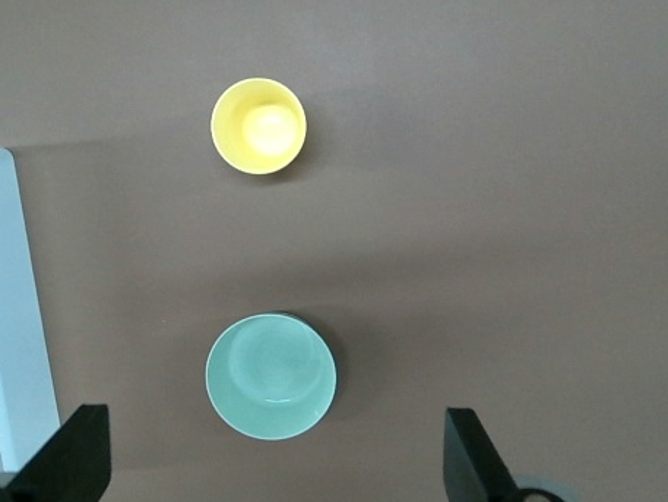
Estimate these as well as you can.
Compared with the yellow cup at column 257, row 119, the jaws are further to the right in the image.
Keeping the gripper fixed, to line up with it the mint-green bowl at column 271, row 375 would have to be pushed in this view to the right.
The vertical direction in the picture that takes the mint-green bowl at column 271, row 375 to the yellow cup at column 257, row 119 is up.
